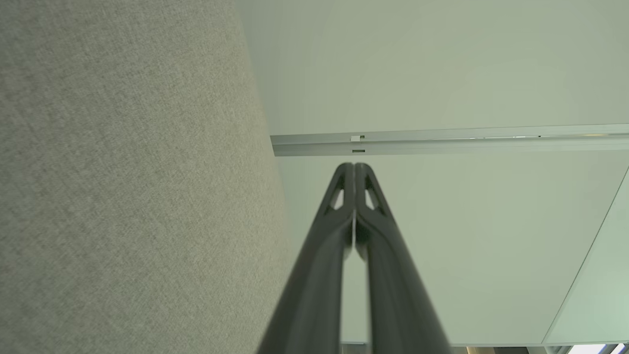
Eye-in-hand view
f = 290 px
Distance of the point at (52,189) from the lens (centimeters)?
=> About 14.1 cm
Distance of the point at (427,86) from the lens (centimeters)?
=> About 64.0 cm
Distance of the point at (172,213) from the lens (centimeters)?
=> About 21.9 cm
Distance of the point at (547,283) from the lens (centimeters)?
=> About 92.1 cm
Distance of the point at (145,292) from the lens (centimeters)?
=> About 19.6 cm
